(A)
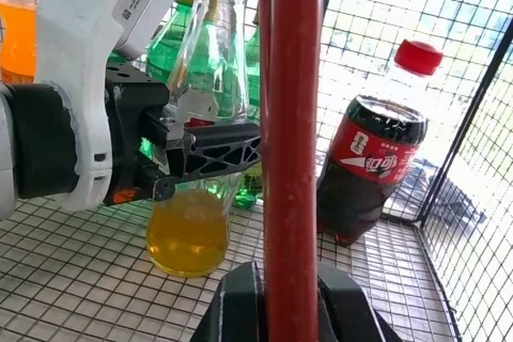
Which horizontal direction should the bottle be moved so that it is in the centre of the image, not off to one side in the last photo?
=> Left
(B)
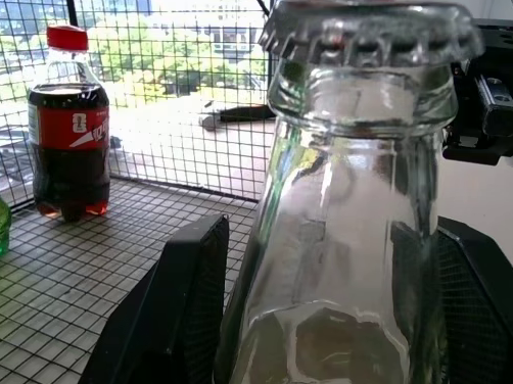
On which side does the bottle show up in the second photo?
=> Left
